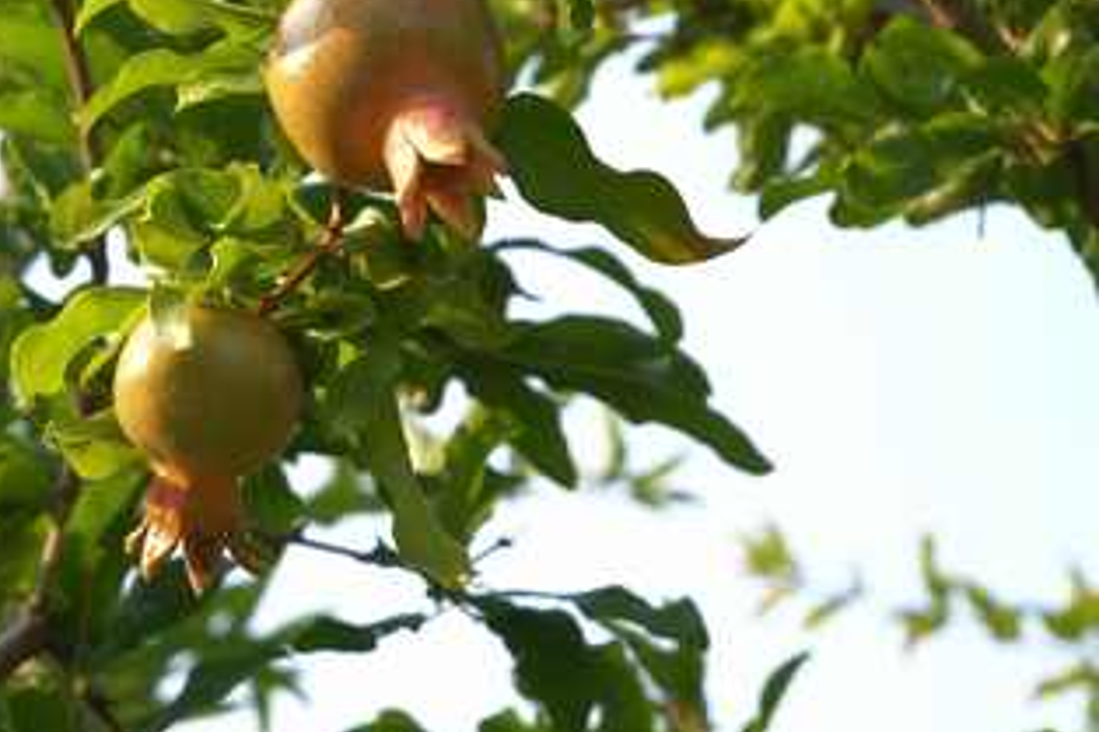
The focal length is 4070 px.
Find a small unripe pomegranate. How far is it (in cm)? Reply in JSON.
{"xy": [204, 425], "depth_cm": 103.6}
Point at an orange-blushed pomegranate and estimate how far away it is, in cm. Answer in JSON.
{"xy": [393, 85], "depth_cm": 100.0}
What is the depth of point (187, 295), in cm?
105.8
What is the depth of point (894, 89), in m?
1.27
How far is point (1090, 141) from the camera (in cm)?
127.0
